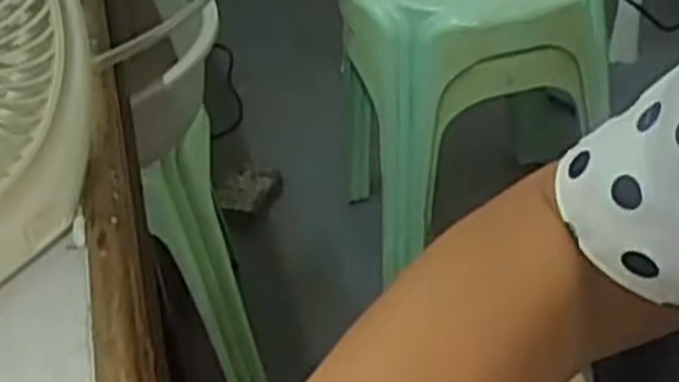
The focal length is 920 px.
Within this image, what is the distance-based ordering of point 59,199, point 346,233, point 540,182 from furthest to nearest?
point 346,233 → point 59,199 → point 540,182

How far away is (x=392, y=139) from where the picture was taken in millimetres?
1285

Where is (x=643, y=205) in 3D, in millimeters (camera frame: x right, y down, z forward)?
(90, 4, 279)

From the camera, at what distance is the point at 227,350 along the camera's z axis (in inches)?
47.48

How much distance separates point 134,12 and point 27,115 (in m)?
0.779

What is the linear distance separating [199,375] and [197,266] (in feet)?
0.443

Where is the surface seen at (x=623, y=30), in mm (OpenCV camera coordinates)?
(406, -232, 1339)

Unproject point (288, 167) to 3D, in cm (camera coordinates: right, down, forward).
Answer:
(-8.5, -3.8, 148.1)

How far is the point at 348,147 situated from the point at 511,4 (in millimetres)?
531

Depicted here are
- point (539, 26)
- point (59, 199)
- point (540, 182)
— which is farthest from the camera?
point (539, 26)

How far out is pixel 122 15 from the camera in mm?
1167

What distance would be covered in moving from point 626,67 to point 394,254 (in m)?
0.455

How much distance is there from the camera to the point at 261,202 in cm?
149.7

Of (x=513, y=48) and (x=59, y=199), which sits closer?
(x=59, y=199)

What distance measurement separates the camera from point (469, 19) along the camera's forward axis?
97.0 centimetres

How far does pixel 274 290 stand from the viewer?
158.8 centimetres

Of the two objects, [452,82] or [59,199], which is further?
[452,82]

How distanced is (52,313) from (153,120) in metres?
0.507

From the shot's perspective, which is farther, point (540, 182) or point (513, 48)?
point (513, 48)

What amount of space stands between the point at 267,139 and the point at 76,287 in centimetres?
106.7

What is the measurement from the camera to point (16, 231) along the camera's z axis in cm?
44.7

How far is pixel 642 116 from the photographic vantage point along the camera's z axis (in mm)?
286

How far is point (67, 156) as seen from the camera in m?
0.468
